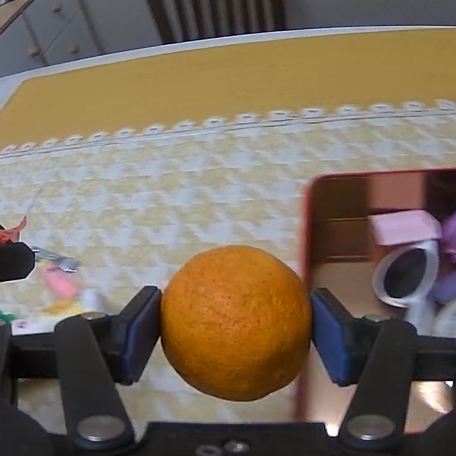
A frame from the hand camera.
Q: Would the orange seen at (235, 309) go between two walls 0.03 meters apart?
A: No
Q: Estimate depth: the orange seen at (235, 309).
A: 11.9 centimeters
